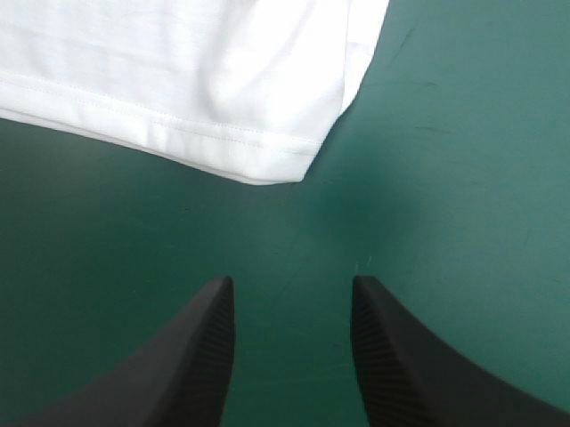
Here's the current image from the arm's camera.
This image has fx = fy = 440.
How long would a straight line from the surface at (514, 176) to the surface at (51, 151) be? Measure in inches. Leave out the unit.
9.8
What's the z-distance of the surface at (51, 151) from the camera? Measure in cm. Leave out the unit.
25.5
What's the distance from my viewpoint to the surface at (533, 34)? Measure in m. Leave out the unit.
0.207
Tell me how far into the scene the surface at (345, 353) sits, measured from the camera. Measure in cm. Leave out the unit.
24.1
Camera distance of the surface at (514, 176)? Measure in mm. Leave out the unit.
216
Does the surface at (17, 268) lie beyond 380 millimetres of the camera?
no
